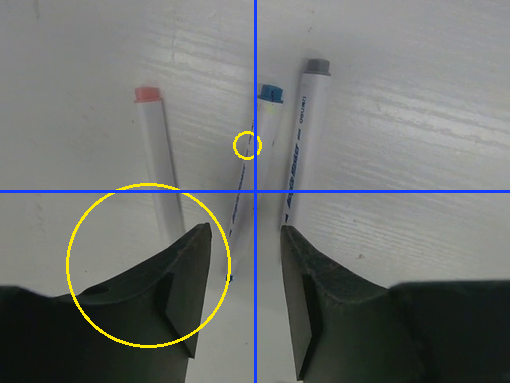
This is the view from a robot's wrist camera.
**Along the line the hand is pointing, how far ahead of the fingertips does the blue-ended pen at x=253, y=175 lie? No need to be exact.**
30 mm

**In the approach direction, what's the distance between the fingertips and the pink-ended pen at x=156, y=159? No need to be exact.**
34 mm

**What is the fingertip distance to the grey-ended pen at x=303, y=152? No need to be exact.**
48 mm

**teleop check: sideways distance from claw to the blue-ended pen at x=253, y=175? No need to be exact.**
Right 4 mm

